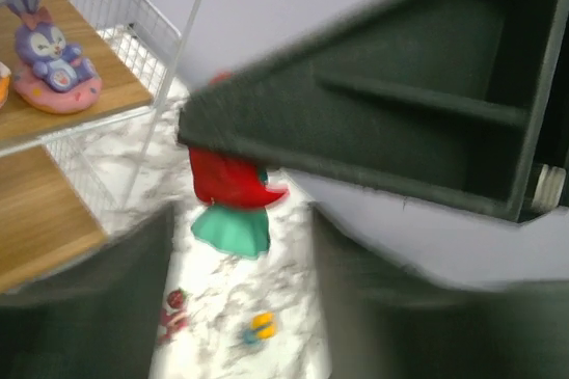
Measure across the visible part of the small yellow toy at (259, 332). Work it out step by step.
Actual size ≈ 3.2 cm
Endpoints: (254, 317), (263, 342)
Size in pixels = √((263 - 254)² + (342 - 317)²) = 27 px
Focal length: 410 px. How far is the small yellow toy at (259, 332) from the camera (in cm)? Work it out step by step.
Distance from the camera = focal length × actual size / size in pixels = 410 × 3.2 / 27 = 48.6 cm
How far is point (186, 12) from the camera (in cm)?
79.3
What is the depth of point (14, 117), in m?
0.289
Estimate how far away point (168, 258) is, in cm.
11.8
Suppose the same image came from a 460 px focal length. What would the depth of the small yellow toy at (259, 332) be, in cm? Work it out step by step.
Distance from the camera = focal length × actual size / size in pixels = 460 × 3.2 / 27 = 54.5 cm
